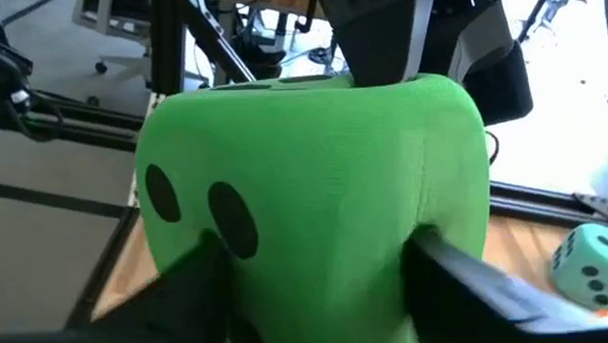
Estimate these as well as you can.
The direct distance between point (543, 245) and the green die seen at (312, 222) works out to 25.8 in.
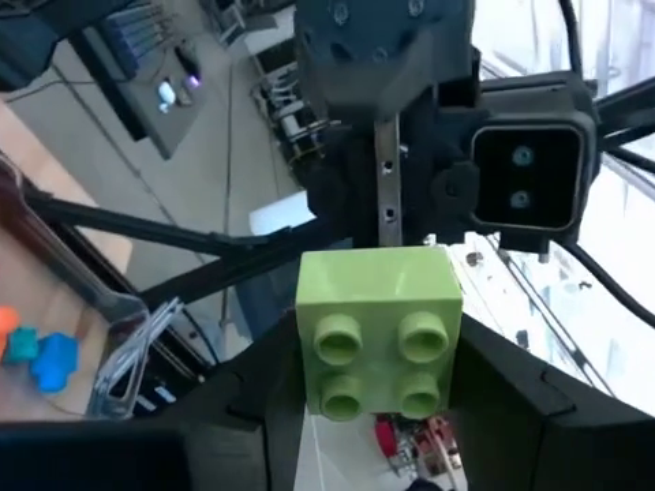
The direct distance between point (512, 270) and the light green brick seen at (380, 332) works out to 177.2 in.
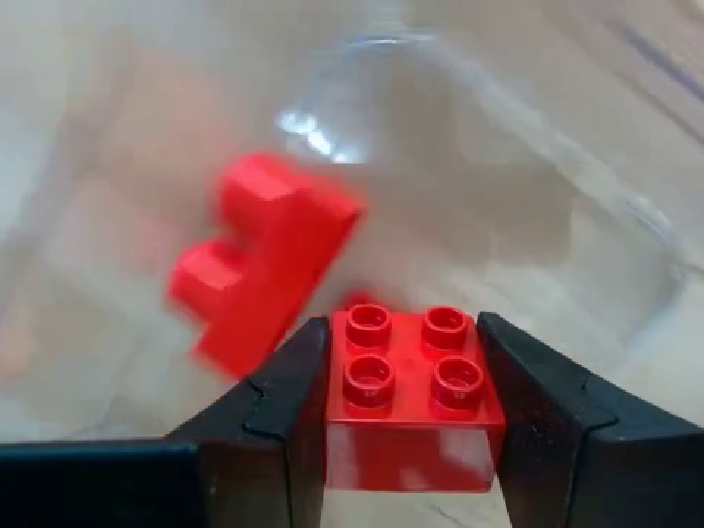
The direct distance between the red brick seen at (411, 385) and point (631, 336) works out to 4.6 in.
